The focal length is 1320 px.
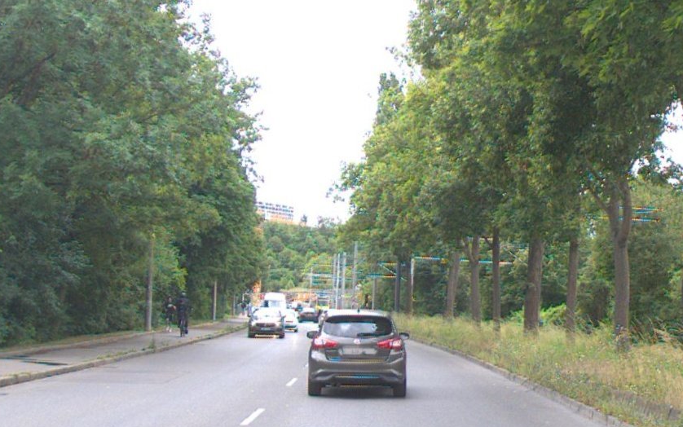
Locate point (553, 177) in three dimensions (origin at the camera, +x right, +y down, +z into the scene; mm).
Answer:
(3706, -610, 22981)

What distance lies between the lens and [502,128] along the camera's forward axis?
78.2 ft

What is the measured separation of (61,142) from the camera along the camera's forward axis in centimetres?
3734

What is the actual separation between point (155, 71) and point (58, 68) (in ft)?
16.2

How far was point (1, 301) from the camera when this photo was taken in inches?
1390

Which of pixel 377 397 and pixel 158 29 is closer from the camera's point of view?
pixel 377 397

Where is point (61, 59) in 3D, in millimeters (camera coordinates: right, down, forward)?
(-7523, -3950, 36976)

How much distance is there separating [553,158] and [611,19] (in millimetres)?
8125

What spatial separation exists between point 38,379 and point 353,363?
7548 millimetres

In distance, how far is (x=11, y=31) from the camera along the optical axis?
3446cm

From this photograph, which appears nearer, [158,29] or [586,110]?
[586,110]

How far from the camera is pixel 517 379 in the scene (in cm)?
2994

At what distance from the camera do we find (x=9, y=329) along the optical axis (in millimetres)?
35486

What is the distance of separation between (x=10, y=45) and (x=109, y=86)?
6609 millimetres

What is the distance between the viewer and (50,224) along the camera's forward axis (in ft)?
130

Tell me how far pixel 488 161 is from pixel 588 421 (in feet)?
24.5

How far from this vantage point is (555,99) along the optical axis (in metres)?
22.1

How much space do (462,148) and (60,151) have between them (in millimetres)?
15994

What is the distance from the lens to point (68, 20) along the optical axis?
35484 mm

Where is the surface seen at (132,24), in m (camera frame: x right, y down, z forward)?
(-5.53, -4.77, 36.45)
